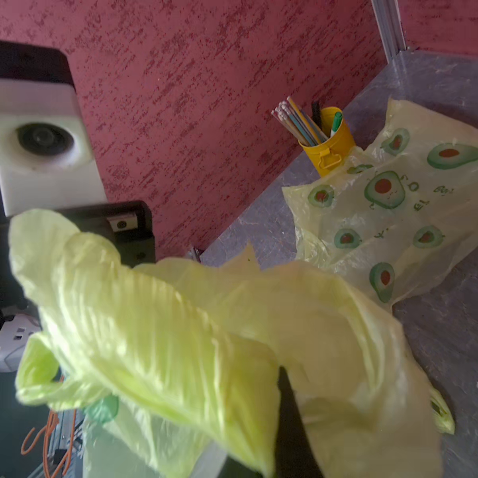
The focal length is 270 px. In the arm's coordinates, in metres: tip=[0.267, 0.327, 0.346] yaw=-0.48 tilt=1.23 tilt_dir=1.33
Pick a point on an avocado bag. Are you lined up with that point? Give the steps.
Avocado bag: pixel (443, 183)
Where the gripper would land if it went straight down: (426, 449)
Error right in the image ≈ 0.136 m
Error up in the image ≈ 0.301 m
Image right, in the arm's axes = (cos(yaw), sin(yaw)) = (cos(-0.48), sin(-0.48)) = (0.887, -0.462)
Image up, in the arm's axes = (-sin(yaw), cos(yaw)) = (0.462, 0.887)
Move = error right * image right + error up * image up = 0.136 * (0.887, -0.462) + 0.301 * (0.462, 0.887) = (0.260, 0.204) m
New position = tip + move = (0.267, 0.327) + (0.260, 0.204) = (0.527, 0.531) m
Distance to move = sqrt(0.260^2 + 0.204^2) = 0.330 m
Lined up (within 0.02 m)? 0.330 >= 0.02, so no
